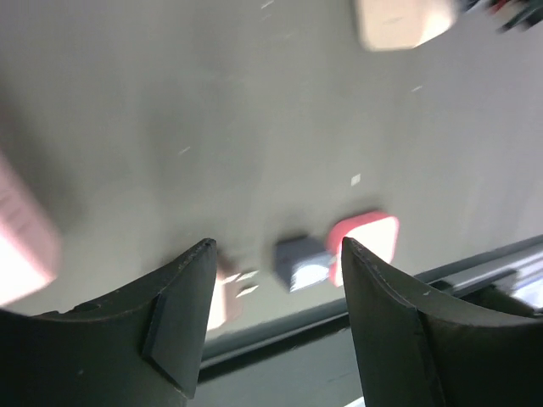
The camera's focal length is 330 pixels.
Comparing the spot at pixel [243, 272] with the spot at pixel [179, 252], the nearer to the camera is the spot at pixel [179, 252].
Looking through the camera, the spot at pixel [523, 129] is about 38.5 centimetres away.
From the lens, the spot at pixel [254, 225] is about 23.1 centimetres away.
The depth of the spot at pixel [8, 114] is 14.1 centimetres.
Checking the spot at pixel [321, 83] against the spot at pixel [479, 95], the one with less depth is the spot at pixel [321, 83].
The vector from the spot at pixel [321, 83] to the spot at pixel [8, 114] has a length of 17.0 centimetres.
